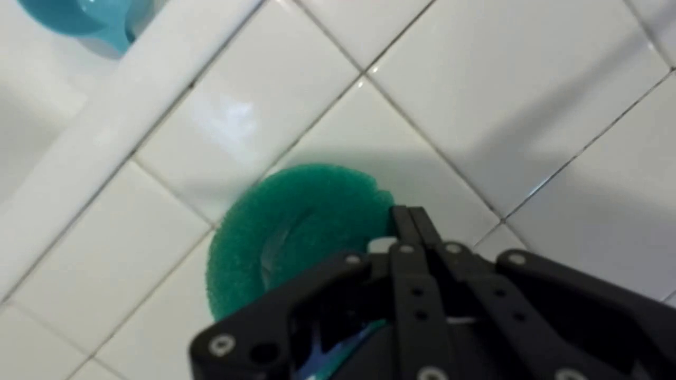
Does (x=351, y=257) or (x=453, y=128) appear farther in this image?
(x=453, y=128)

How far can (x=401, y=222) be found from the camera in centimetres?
15.1

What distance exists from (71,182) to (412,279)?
0.187 m

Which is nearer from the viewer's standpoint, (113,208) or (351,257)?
(351,257)

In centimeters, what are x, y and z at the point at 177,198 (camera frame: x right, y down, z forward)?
(-8.5, 0.4, 20.3)

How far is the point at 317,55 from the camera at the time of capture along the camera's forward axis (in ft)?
0.616

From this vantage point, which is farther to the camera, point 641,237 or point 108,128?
point 641,237

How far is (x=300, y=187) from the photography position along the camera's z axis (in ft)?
0.536

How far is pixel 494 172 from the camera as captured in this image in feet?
0.674

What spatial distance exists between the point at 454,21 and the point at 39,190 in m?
0.227

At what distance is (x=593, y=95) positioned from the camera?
0.643 feet

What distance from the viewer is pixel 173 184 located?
0.201m

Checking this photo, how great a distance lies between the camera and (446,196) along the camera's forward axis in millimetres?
208

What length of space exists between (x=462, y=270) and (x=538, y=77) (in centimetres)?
12.8

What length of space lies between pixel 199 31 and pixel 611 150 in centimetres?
21.7

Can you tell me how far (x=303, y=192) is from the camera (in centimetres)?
16.3

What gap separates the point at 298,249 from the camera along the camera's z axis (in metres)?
0.164

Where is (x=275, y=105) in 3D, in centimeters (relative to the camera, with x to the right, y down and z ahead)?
(-3.2, -4.2, 19.3)

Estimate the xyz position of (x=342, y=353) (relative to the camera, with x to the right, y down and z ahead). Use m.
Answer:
(0.001, 0.049, 0.116)

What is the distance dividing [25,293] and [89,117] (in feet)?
0.356

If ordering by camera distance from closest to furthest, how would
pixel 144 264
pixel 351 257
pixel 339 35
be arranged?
pixel 351 257 < pixel 339 35 < pixel 144 264

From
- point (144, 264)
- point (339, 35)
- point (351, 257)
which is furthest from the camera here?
point (144, 264)
